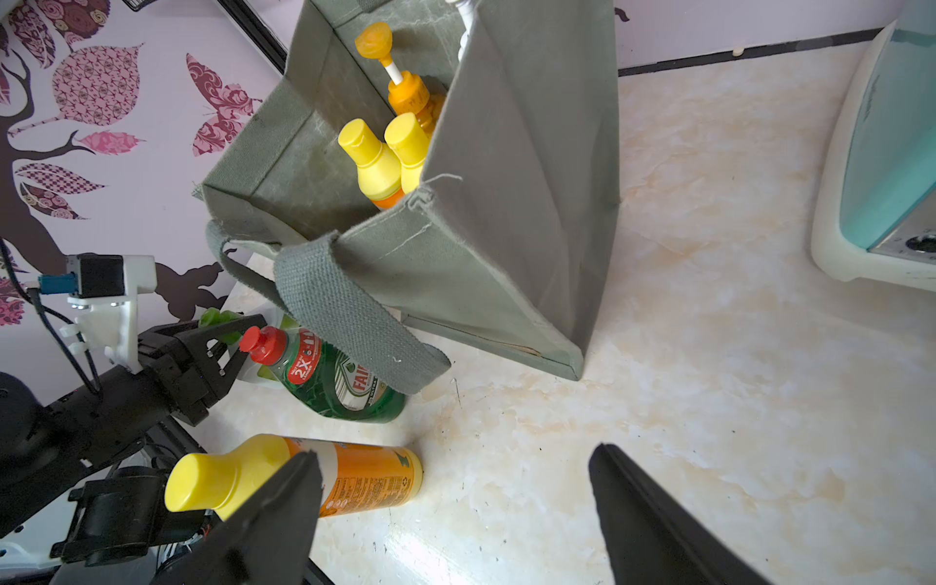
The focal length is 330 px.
Find the left/right offset of the dark green red-capped bottle at [329, 375] relative to the tips of the gripper. Answer in cm. Positive means left.
12.7
How far forward must the end effector still travel before its fingertips draw even with the dark green red-capped bottle at [329, 375] in cm?
18.7
